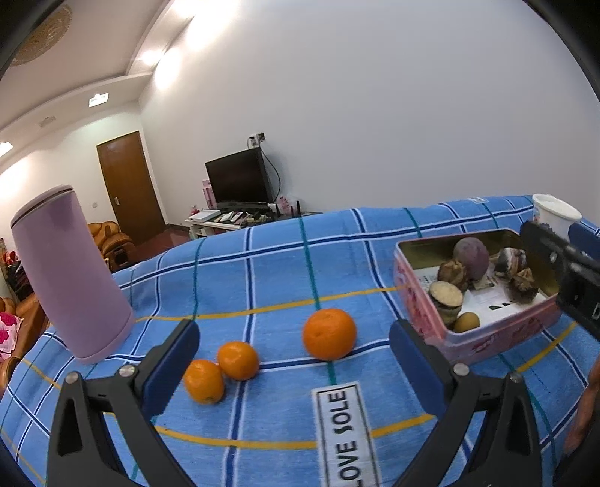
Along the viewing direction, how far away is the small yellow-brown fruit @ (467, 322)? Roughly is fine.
15 centimetres from the camera.
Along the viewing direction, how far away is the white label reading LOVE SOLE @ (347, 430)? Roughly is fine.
12 centimetres from the camera.
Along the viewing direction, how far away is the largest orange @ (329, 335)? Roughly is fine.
17 centimetres from the camera.
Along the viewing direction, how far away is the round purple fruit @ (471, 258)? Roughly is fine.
20 centimetres from the camera.
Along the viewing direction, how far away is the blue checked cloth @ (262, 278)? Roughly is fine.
29 centimetres from the camera.
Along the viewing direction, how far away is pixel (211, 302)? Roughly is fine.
28 centimetres from the camera.
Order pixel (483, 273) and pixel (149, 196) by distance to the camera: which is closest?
That would be pixel (483, 273).
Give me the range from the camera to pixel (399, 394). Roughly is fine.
13 centimetres.
